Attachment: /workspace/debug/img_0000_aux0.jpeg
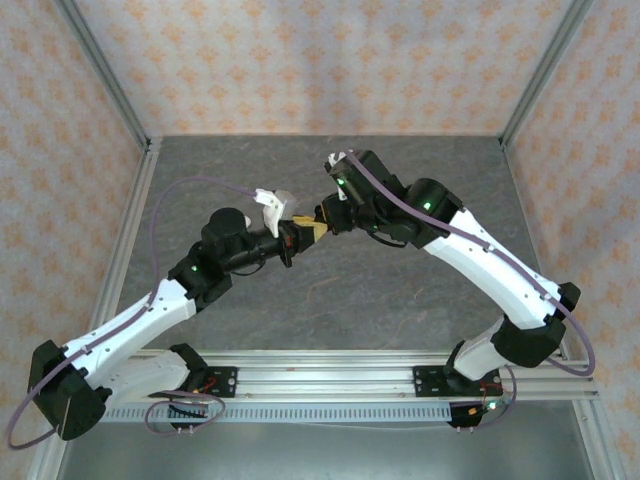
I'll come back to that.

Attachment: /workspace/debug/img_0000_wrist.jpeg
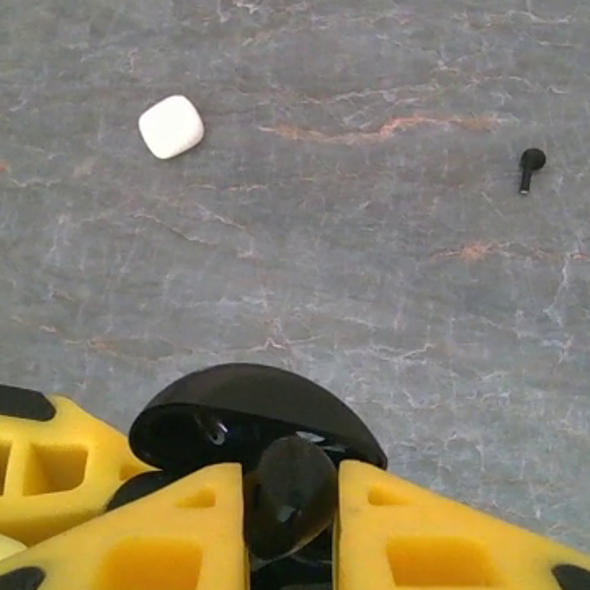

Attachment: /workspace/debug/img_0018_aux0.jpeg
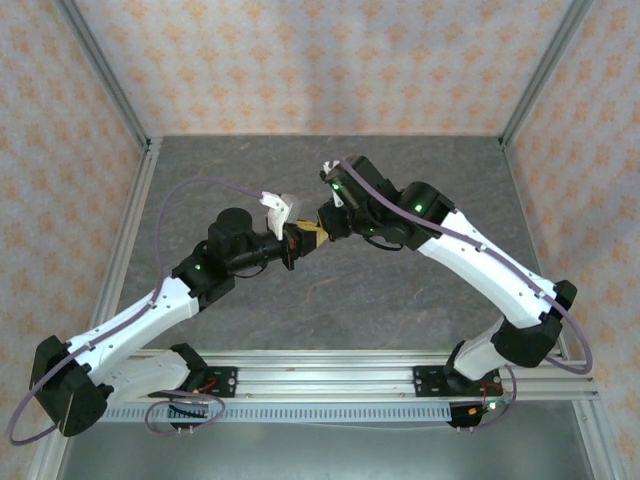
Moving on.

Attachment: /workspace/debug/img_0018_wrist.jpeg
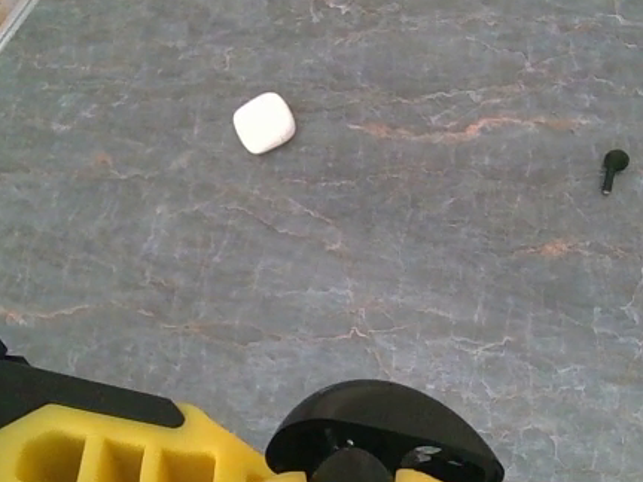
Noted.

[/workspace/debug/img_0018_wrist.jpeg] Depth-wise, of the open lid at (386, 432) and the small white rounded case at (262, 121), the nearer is the open lid.
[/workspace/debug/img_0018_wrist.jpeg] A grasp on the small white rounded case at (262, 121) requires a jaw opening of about 5 cm.
